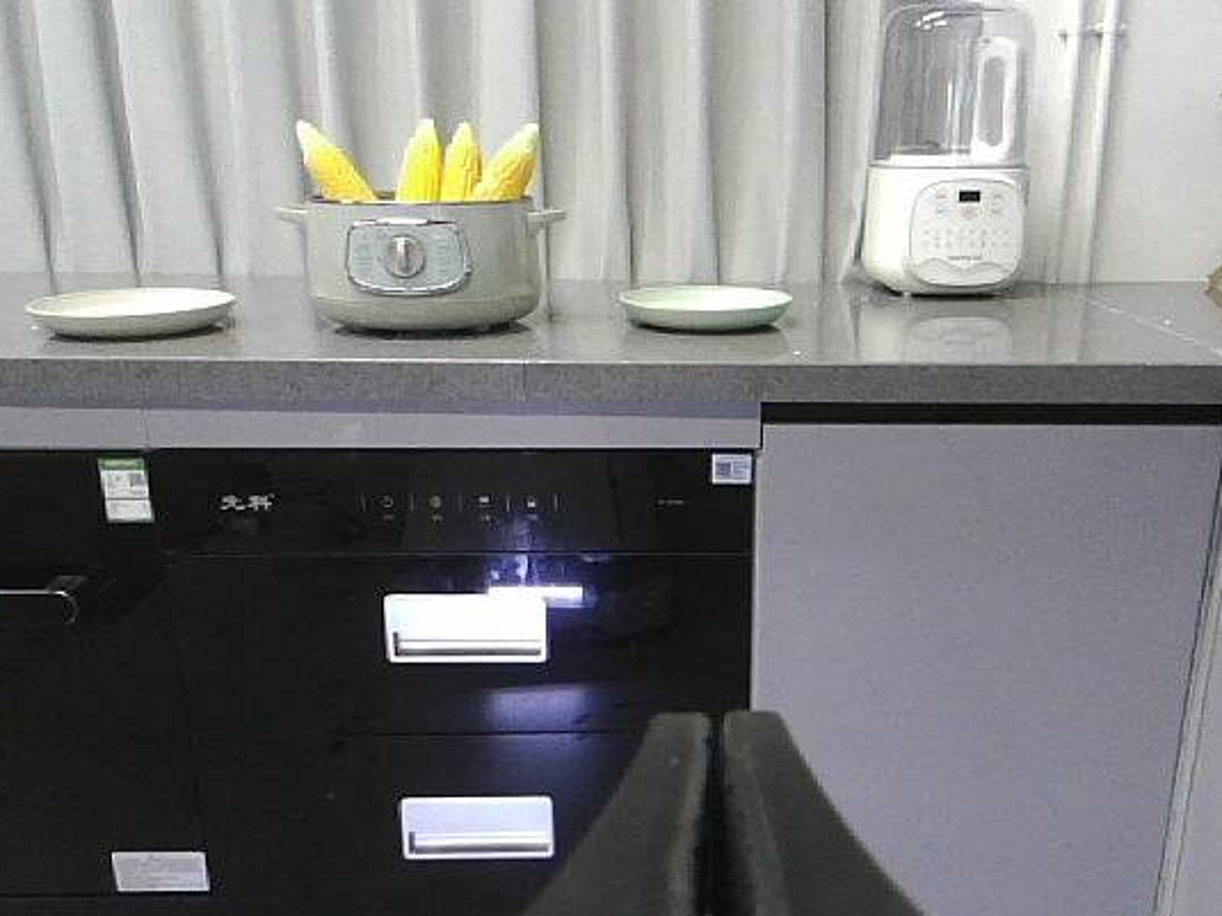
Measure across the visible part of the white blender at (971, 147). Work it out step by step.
True span ≈ 19.6 cm
Opposite edges: (876, 143), (1025, 150)
Span in the image = √((1025 - 876)² + (150 - 143)²) = 149 px
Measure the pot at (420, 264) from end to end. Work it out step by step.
True span ≈ 24.3 cm
Opposite edges: (307, 265), (540, 263)
Span in the image = √((540 - 307)² + (265 - 263)²) = 233 px
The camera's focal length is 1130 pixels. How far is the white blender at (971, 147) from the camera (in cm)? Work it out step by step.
Depth = focal length × true span / span in the image = 1130 × 19.6 / 149 = 148.6 cm
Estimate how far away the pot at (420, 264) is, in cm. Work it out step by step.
Depth = focal length × true span / span in the image = 1130 × 24.3 / 233 = 117.8 cm
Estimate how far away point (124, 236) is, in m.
1.638
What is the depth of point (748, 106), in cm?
158.7
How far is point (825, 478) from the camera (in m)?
1.114
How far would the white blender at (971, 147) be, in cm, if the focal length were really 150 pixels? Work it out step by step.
Depth = focal length × true span / span in the image = 150 × 19.6 / 149 = 19.7 cm
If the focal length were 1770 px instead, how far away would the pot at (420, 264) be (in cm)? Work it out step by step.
Depth = focal length × true span / span in the image = 1770 × 24.3 / 233 = 184.6 cm
